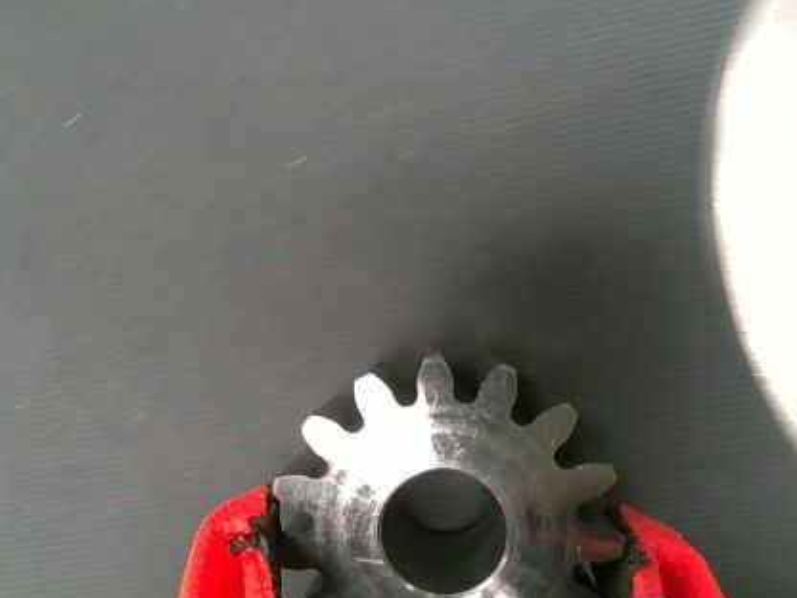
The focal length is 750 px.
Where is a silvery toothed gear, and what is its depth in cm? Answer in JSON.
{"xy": [474, 591], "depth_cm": 8.3}
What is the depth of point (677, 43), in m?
0.108
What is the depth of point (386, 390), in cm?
9.0
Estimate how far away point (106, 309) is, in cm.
11.8
